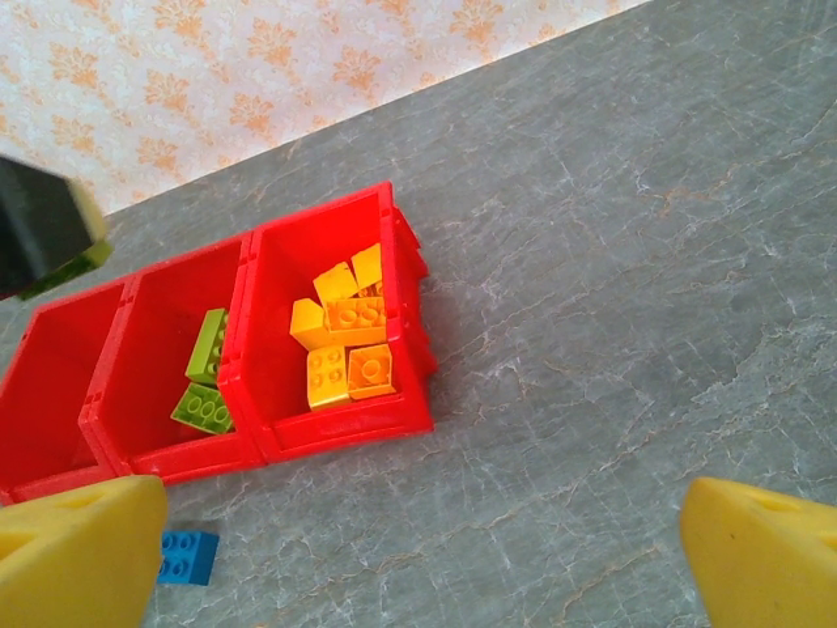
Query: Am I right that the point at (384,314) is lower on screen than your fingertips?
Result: No.
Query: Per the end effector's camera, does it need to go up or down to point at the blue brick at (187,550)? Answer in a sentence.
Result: Seen from the hand camera, aiming at the blue brick at (187,550) calls for a shift down.
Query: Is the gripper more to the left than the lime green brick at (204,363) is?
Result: No.
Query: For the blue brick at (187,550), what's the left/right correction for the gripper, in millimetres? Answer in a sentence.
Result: The left/right gap between the gripper fingers and the blue brick at (187,550) measures 163 mm left.
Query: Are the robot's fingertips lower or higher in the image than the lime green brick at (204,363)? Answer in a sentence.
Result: In the image, the robot's fingertips appear lower than the lime green brick at (204,363).
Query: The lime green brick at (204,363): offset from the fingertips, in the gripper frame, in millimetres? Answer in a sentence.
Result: Using the gripper's own axes, the move from the fingertips to the lime green brick at (204,363) is 178 mm left, 146 mm down and 283 mm forward.
